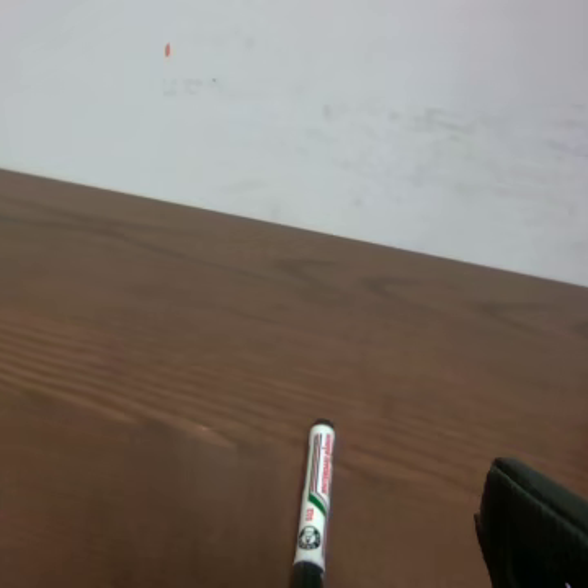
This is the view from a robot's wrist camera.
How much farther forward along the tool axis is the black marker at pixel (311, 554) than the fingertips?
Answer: I'd say 4.0 inches.
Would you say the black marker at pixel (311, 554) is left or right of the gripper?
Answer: Confirmed: right.
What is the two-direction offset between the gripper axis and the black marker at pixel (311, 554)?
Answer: Shift 1.5 inches right and 5.9 inches down.
